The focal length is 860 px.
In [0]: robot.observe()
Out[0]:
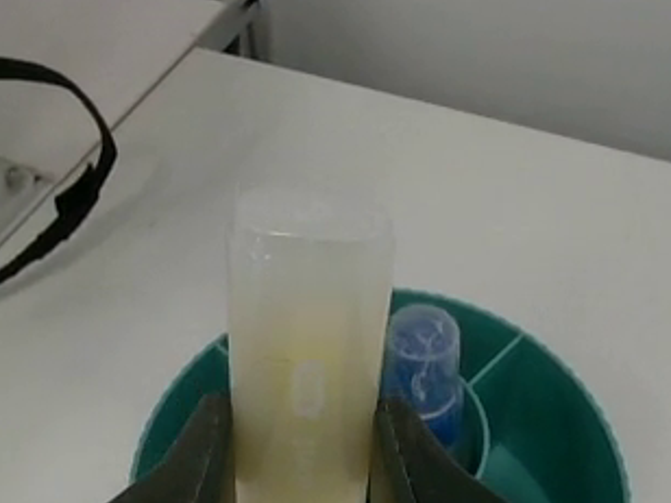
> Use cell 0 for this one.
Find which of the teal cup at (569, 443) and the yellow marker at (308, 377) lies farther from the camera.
The teal cup, by depth.
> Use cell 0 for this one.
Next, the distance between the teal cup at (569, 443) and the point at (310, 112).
I get 308 mm.
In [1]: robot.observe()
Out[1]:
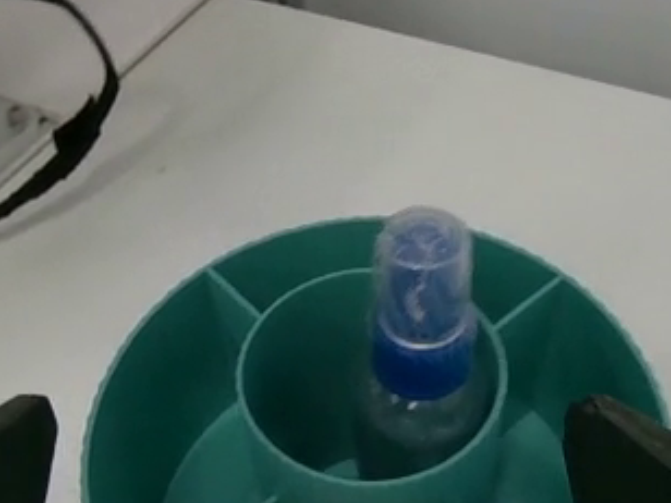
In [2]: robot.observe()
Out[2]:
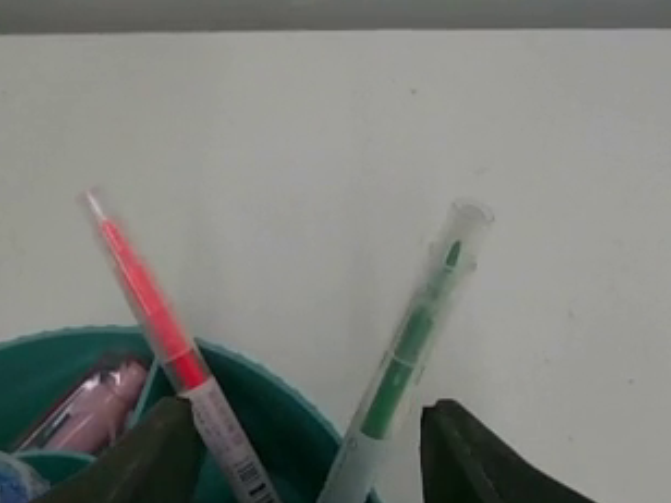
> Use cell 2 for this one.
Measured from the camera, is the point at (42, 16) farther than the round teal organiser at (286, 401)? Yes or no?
Yes
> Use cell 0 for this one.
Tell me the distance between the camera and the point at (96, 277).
Close to 438 mm.
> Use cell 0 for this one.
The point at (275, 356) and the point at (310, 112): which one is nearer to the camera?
Looks like the point at (275, 356).
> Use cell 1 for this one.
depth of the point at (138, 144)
Maybe 447 mm.
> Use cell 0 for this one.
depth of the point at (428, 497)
I'd estimate 98 mm.
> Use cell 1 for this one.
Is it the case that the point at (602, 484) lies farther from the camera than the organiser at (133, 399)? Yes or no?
No
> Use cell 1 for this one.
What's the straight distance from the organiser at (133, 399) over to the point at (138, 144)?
~233 mm
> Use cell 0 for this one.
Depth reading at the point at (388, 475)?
I'd estimate 112 mm.
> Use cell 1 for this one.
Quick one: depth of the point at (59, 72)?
It's roughly 490 mm from the lens.
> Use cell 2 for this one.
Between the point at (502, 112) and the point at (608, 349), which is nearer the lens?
I'd say the point at (608, 349).
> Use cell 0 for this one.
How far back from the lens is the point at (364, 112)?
Its depth is about 530 mm.
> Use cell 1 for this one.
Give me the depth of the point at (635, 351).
223 mm, roughly.
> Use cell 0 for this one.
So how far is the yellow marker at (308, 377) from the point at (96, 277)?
~336 mm
